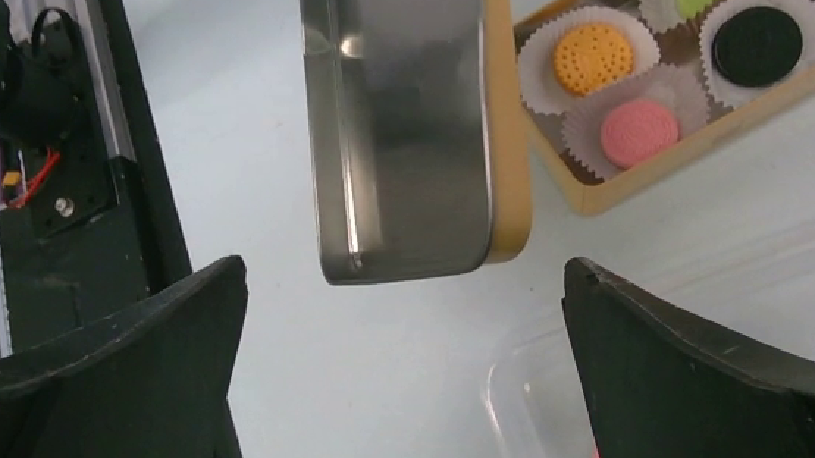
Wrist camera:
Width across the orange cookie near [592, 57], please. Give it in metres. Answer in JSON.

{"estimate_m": 0.048}

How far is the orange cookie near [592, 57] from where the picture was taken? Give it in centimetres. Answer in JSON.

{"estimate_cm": 35.5}

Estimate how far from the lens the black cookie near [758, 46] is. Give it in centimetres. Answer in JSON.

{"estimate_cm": 32.7}

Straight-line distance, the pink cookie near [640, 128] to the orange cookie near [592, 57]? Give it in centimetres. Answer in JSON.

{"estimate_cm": 5.4}

